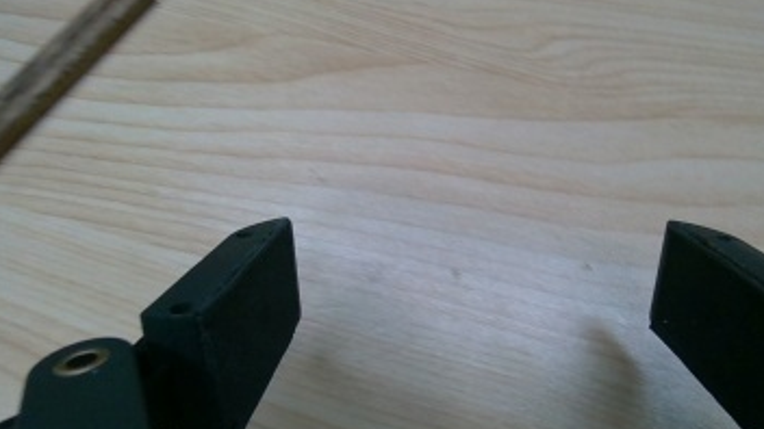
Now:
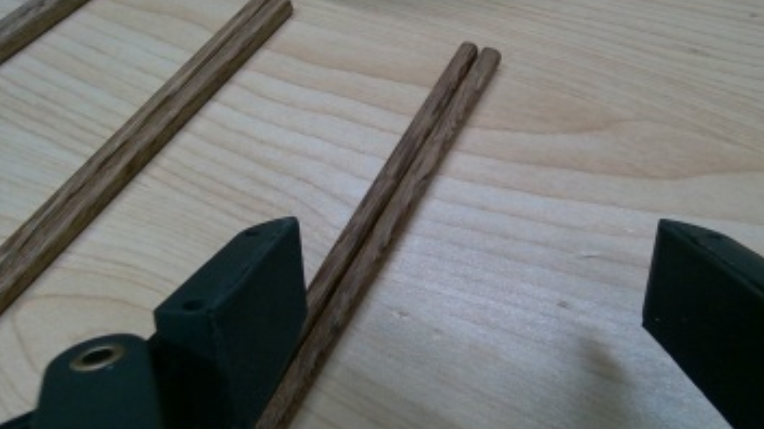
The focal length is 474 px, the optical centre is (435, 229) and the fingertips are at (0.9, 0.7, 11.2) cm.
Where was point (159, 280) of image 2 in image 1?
out of view
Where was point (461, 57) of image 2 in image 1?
out of view
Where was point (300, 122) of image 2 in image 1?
out of view
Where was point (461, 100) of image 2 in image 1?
[93, 28]
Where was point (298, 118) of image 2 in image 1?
out of view
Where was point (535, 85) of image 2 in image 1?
[188, 13]
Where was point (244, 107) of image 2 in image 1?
out of view
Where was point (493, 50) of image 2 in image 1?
out of view
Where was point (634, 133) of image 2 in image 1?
[267, 46]
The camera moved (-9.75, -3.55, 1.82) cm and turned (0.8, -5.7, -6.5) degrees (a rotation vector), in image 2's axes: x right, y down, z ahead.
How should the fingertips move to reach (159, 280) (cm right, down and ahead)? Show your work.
Match in image 1: out of view, so can't triangulate
Depth ≈ 12.6 cm
Right of the camera = (x - centre x) · depth / focal length = (159 - 435) · 12.6 / 474 = -7.3 cm
Down from the camera = (y - centre y) · depth / focal length = (280 - 229) · 12.6 / 474 = 1.4 cm
From the fingertips = (right, down, depth) - fingertips = (-7.3, 1.4, 12.6) - (0.9, 0.7, 11.2) = (-8.2, 0.7, 1.4) cm
Between the fingers? no
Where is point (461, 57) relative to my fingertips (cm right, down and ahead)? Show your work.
Match in image 1: out of view, so can't triangulate
Depth ≈ 16.3 cm
Right of the camera = (x - centre x) · depth / focal length = (461 - 435) · 16.3 / 474 = 0.9 cm
Down from the camera = (y - centre y) · depth / focal length = (57 - 229) · 16.3 / 474 = -5.9 cm
From the fingertips = (right, down, depth) - fingertips = (0.9, -5.9, 16.3) - (0.9, 0.7, 11.2) = (0.0, -6.6, 5.1) cm
Between the fingers? no
